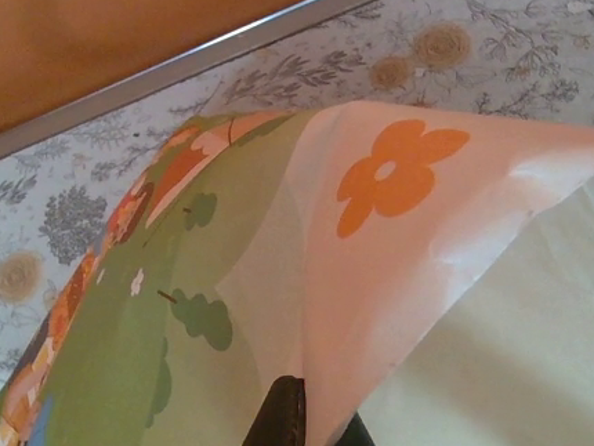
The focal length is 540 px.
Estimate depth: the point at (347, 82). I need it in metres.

0.389 metres or so.

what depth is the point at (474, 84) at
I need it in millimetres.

That's 362 millimetres.

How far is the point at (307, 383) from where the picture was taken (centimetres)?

8.7 centimetres or so.

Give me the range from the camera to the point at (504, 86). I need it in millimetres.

It's about 356 millimetres away.

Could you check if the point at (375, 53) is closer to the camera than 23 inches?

yes

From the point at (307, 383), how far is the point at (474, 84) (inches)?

About 12.7 inches.

